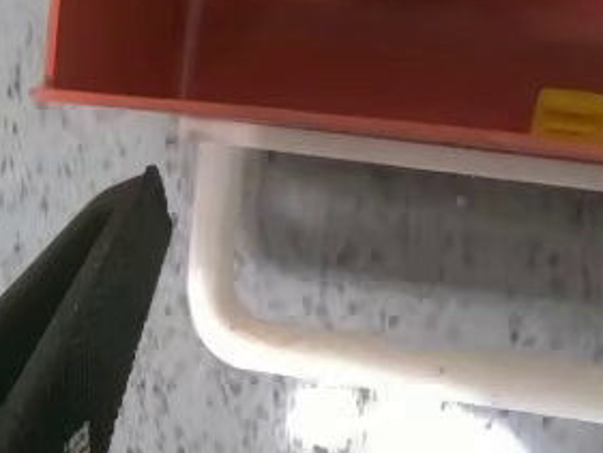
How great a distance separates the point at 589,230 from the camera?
0.582 ft

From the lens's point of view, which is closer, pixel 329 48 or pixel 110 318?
pixel 110 318

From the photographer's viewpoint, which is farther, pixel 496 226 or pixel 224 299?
pixel 496 226

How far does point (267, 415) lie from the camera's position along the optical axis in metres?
0.200

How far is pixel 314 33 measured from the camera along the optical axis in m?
0.174

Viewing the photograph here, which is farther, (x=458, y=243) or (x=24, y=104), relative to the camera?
(x=24, y=104)

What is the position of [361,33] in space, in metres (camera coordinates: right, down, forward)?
(0.015, -0.048, 0.172)

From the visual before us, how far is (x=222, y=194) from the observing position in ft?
0.523

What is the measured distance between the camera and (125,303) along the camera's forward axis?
0.104 metres

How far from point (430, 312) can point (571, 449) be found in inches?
2.13

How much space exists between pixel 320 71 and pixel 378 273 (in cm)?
5.6

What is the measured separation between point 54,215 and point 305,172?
2.93 inches

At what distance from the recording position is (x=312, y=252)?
19.3 centimetres

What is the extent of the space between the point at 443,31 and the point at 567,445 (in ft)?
0.378

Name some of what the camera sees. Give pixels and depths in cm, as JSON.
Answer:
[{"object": "white loop handle", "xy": [436, 361], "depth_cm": 14.6}]

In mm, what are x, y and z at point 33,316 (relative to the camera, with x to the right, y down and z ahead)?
(-33, 11, 89)

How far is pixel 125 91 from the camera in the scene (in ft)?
0.517

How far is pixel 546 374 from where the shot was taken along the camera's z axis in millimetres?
143
